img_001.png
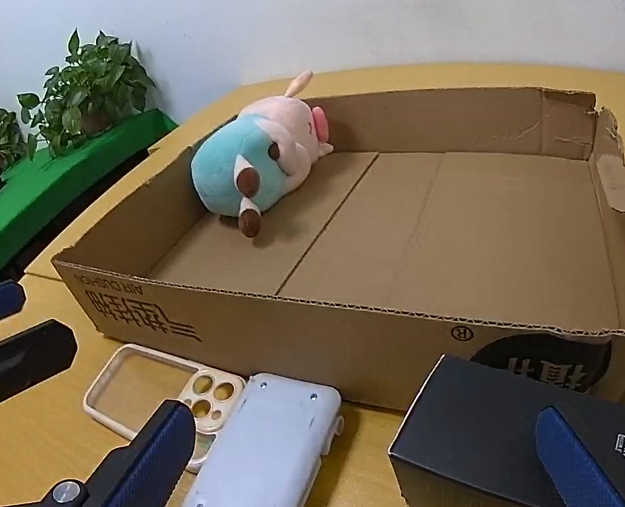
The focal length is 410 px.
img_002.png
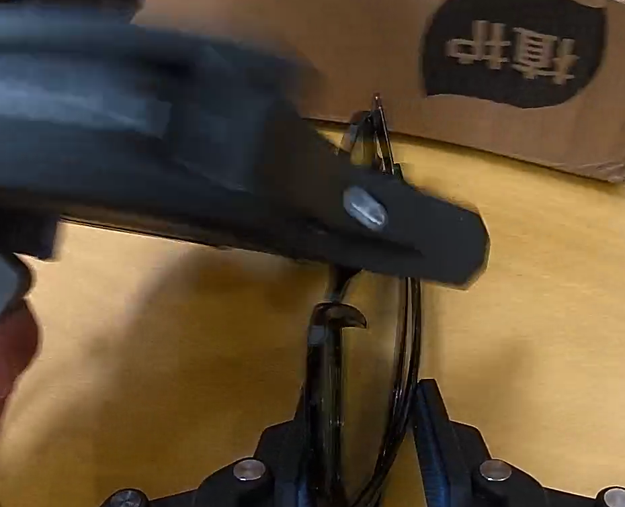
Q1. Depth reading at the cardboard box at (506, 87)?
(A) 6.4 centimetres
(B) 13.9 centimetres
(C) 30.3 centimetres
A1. (B)

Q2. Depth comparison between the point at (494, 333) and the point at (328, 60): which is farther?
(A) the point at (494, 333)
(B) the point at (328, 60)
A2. (B)

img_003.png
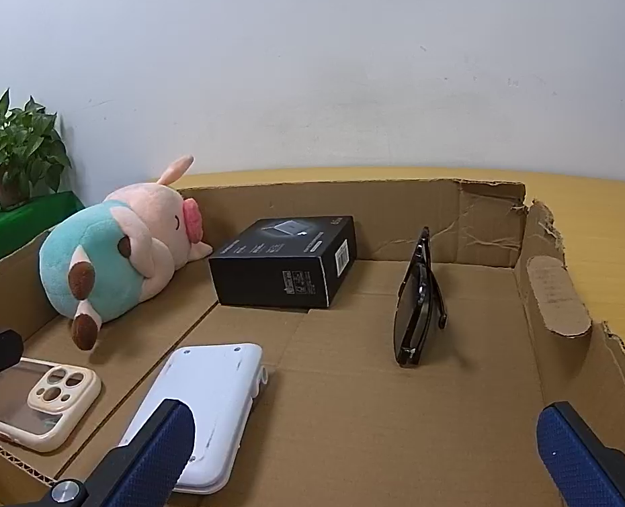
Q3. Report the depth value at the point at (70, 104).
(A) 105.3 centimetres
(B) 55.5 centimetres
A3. (A)

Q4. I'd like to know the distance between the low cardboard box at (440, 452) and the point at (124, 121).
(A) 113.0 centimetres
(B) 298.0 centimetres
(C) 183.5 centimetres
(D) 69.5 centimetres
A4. (A)

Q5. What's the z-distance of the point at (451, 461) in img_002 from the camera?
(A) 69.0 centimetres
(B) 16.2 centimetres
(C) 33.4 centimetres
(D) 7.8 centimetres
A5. (D)

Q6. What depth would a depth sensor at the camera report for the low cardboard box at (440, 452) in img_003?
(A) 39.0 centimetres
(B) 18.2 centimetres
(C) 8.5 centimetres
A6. (B)

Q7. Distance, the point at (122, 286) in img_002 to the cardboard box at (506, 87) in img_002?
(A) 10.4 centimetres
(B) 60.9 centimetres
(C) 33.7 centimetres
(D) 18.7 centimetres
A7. (D)

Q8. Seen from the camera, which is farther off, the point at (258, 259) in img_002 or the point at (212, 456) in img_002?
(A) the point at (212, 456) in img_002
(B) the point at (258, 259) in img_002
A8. (B)

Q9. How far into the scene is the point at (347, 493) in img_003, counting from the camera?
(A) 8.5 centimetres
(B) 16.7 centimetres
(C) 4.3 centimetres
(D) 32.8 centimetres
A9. (B)

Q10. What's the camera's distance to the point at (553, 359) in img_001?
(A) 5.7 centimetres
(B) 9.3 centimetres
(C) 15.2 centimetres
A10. (C)

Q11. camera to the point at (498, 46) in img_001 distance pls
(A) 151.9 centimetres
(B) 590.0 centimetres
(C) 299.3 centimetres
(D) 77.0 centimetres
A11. (D)

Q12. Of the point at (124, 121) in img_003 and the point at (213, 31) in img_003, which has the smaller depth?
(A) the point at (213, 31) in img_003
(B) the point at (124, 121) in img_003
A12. (A)

